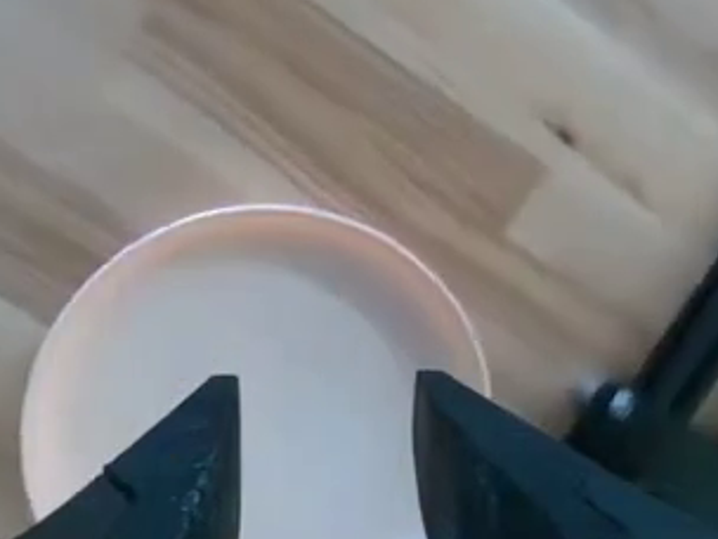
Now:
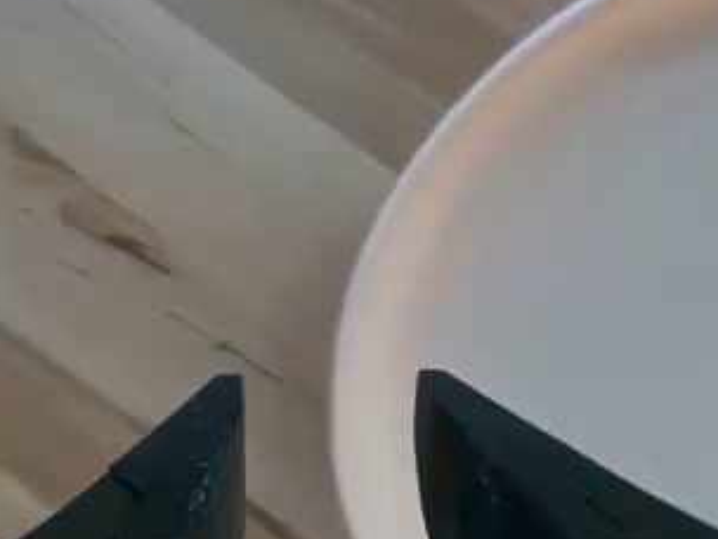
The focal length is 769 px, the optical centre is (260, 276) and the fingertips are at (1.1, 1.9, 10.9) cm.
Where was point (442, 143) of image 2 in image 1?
[70, 313]
